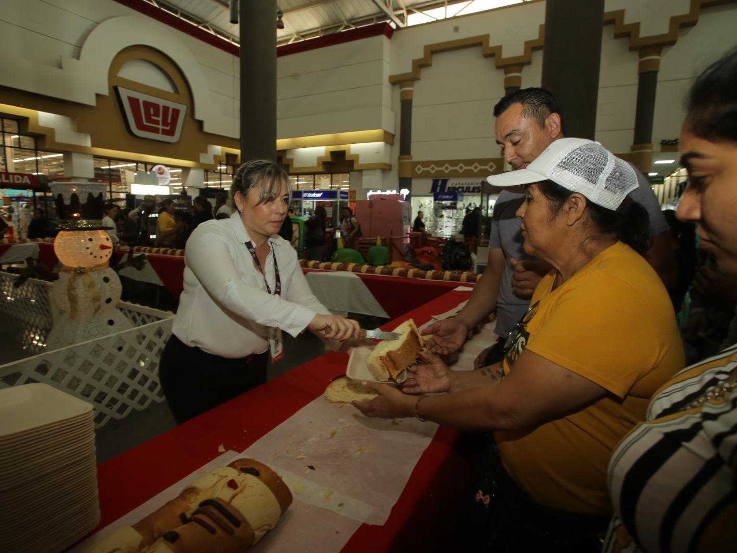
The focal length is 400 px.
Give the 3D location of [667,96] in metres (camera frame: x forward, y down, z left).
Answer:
(12.56, -5.63, -9.37)

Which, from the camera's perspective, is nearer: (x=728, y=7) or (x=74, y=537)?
(x=74, y=537)

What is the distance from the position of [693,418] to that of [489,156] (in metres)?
15.7

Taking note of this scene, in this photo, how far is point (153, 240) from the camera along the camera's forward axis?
10194 mm

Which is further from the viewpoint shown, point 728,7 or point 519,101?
point 728,7

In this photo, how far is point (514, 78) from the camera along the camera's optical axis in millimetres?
14241

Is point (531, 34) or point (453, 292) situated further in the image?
point (531, 34)

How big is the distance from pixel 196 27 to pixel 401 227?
40.5 ft

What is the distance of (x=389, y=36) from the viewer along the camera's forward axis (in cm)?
1638

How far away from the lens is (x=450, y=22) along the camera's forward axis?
15.2 meters

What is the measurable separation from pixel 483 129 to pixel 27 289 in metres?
14.5

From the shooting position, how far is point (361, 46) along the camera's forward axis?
54.0ft

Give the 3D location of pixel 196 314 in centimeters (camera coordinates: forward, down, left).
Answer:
(178, 17, 77)

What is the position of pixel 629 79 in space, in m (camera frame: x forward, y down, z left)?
(13.00, -6.39, -8.48)

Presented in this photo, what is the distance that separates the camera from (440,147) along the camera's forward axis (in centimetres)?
1592

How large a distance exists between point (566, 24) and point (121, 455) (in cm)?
571

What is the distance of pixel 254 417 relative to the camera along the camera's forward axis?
4.71ft

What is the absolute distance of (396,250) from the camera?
1063 centimetres

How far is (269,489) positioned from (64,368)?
9.04 feet

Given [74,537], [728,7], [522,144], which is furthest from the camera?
[728,7]

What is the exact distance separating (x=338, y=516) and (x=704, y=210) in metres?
1.01

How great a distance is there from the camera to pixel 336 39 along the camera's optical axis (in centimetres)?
1691

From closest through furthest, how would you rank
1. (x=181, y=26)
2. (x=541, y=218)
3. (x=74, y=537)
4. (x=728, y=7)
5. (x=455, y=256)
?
1. (x=74, y=537)
2. (x=541, y=218)
3. (x=455, y=256)
4. (x=728, y=7)
5. (x=181, y=26)
